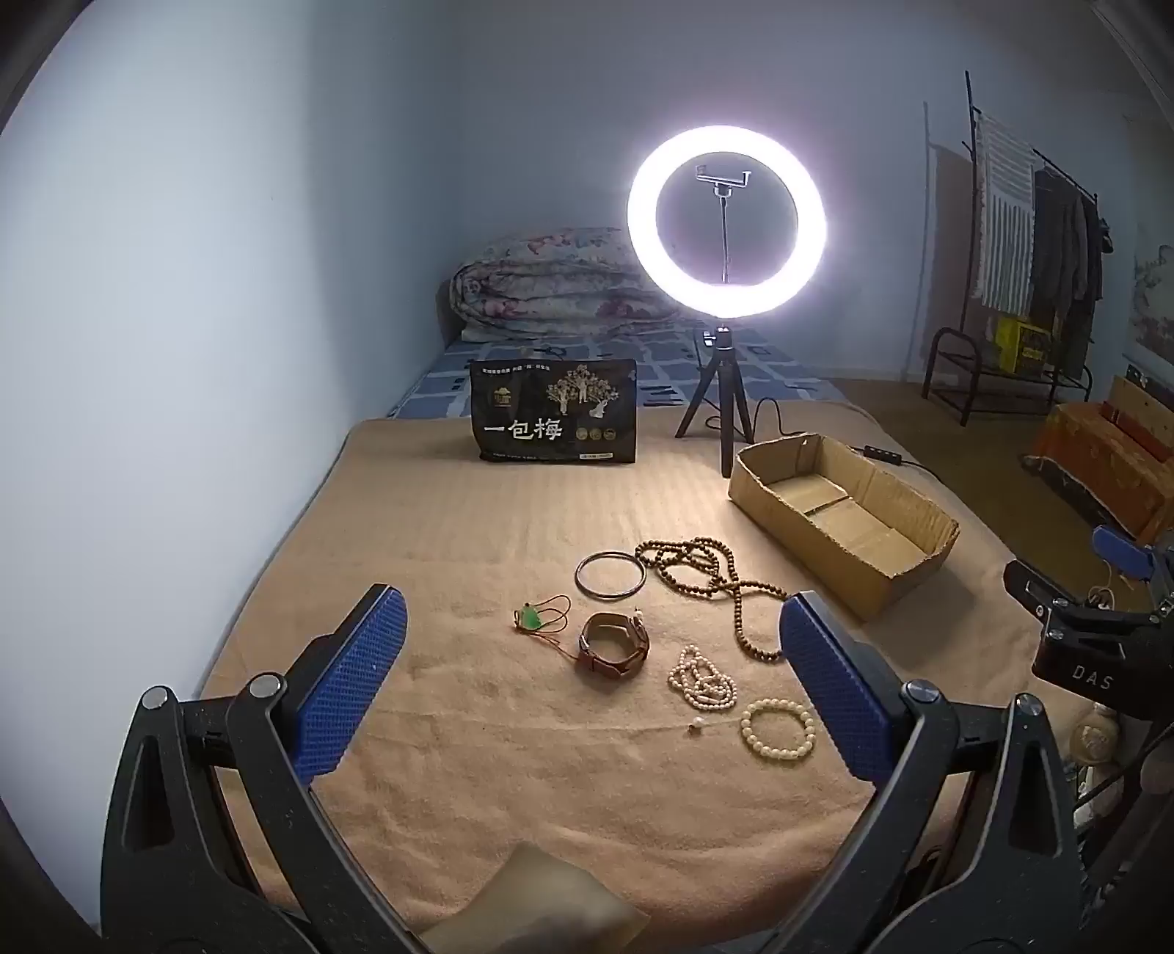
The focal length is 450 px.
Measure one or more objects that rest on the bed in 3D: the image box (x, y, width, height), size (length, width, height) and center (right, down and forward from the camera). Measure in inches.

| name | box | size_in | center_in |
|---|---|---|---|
| brown leather watch | [577, 610, 72, 70] | [2.4, 2.2, 0.7] | [0.9, 5.6, 14.3] |

